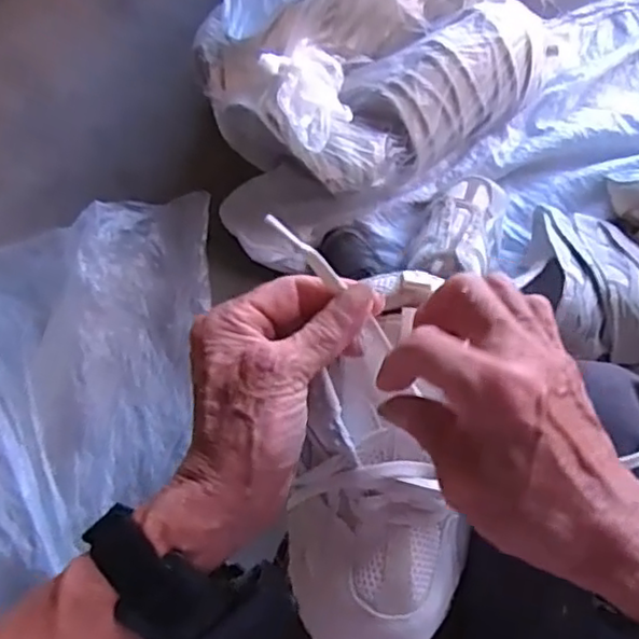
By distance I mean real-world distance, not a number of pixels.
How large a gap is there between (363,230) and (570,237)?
0.932 ft

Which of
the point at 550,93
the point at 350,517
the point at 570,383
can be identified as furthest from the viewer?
the point at 550,93

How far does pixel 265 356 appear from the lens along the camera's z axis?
0.321 meters

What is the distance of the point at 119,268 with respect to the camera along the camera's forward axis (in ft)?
3.169

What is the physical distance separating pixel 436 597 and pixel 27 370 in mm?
740

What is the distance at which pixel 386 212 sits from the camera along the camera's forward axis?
3.306 ft

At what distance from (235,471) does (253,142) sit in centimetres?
76.1

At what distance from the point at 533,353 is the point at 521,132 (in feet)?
2.695

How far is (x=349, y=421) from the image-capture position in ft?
1.309

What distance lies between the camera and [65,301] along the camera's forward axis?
0.953 meters

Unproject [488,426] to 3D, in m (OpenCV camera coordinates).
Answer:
(0.067, 0.042, 0.272)

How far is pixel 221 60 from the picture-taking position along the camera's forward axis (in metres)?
0.967

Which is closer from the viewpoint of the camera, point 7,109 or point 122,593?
point 122,593

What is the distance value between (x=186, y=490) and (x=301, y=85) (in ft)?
2.266

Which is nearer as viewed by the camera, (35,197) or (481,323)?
(481,323)

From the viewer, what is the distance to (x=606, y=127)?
3.263ft

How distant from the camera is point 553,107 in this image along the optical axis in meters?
1.035

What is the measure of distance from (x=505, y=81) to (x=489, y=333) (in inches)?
30.55

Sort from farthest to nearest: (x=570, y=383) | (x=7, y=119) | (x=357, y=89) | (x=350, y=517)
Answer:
(x=7, y=119), (x=357, y=89), (x=350, y=517), (x=570, y=383)

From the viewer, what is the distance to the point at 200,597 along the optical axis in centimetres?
31.9

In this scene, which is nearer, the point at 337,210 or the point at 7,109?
the point at 337,210

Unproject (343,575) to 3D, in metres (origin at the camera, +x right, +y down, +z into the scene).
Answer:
(0.013, 0.140, 0.380)

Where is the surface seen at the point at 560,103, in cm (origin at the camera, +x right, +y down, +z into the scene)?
(35.8, -31.8, 103.3)
